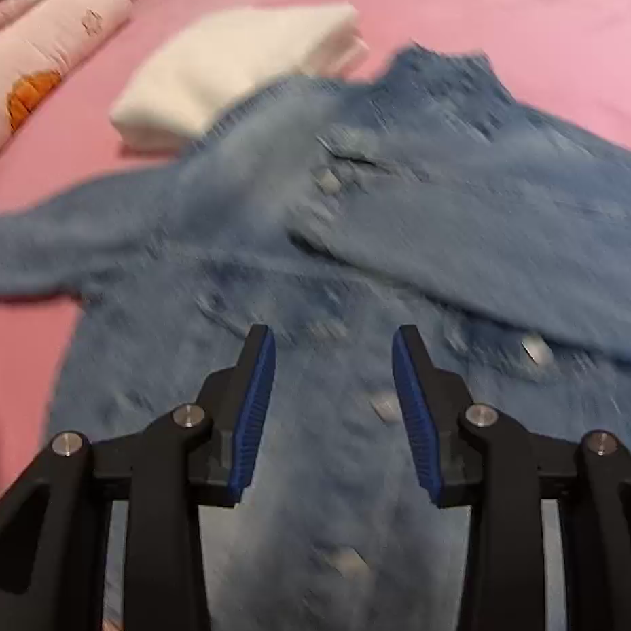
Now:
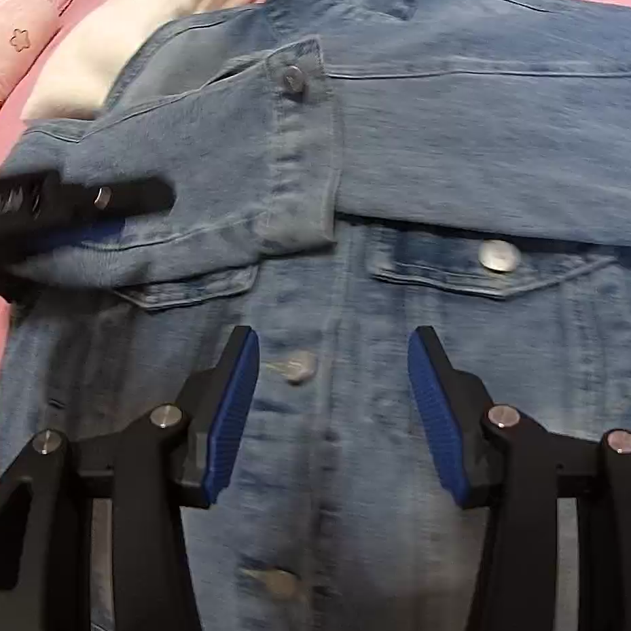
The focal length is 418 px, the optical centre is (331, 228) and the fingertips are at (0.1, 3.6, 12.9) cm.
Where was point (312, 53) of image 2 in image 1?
[415, 152]
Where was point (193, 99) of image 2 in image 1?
[306, 162]
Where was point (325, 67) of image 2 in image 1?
[422, 165]
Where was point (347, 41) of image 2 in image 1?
[440, 147]
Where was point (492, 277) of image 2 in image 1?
[533, 367]
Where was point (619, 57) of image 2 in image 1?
out of view
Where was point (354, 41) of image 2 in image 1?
[447, 149]
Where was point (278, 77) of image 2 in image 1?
[389, 167]
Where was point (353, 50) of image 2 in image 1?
[445, 156]
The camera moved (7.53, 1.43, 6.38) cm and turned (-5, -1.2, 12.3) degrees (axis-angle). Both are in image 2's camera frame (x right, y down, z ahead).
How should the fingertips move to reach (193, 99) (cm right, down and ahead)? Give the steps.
Same point in image 1: (306, 162)
Lens distortion: too large to triangulate
Estimated depth ≈ 28.1 cm
Right of the camera ≈ -10.0 cm
Down from the camera ≈ -9.3 cm
From the fingertips = (right, down, depth) - fingertips = (-10.0, -9.3, 28.1) - (0.1, 3.6, 12.9) = (-10.1, -12.9, 15.2) cm
Between the fingers? no
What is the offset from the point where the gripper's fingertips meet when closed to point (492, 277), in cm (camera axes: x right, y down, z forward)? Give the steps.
Same point in image 1: (533, 367)
Lens distortion: too large to triangulate
Estimated depth ≈ 17.9 cm
Right of the camera ≈ 7.3 cm
Down from the camera ≈ 2.2 cm
From the fingertips = (right, down, depth) - fingertips = (7.3, 2.2, 17.9) - (0.1, 3.6, 12.9) = (7.2, -1.4, 5.0) cm
Between the fingers? no
